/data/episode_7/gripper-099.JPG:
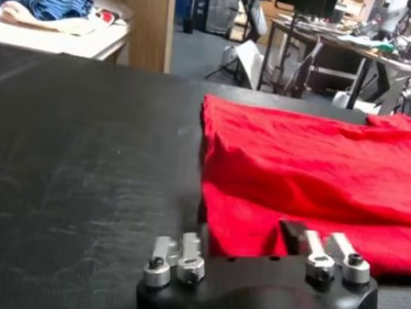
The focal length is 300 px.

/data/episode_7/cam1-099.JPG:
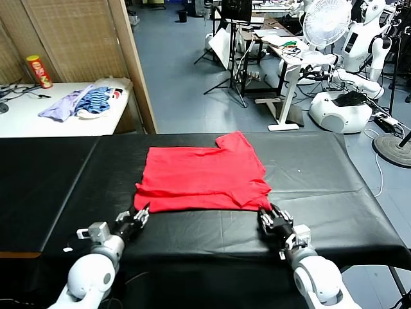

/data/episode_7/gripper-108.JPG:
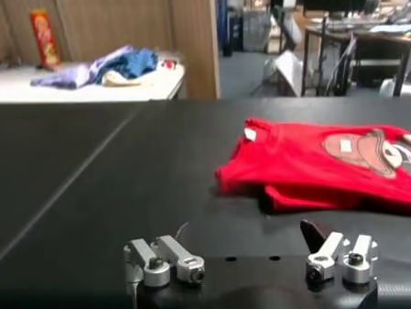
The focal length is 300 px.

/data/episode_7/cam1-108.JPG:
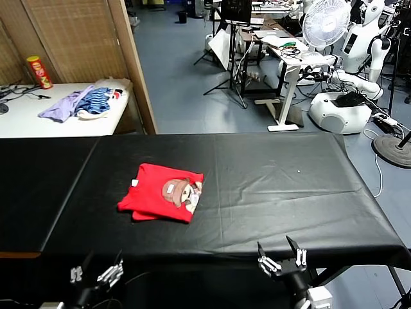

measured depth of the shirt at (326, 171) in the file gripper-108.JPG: 0.37 m
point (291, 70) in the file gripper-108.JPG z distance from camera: 3.31 m
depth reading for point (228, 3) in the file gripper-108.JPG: 6.57 m
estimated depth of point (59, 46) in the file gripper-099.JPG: 0.61 m
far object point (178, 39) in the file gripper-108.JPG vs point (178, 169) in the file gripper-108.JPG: point (178, 39) in the file gripper-108.JPG
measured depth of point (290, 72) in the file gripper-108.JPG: 3.29 m
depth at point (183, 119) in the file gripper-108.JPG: 0.65 m
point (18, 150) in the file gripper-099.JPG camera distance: 0.29 m
